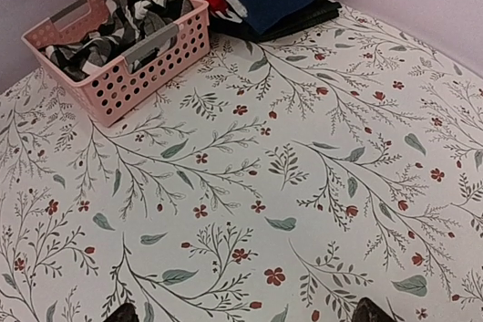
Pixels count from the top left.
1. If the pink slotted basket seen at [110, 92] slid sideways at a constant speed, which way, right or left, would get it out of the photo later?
Right
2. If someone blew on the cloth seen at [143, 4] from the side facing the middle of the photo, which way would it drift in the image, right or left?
Left
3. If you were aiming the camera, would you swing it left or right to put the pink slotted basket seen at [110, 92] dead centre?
Left
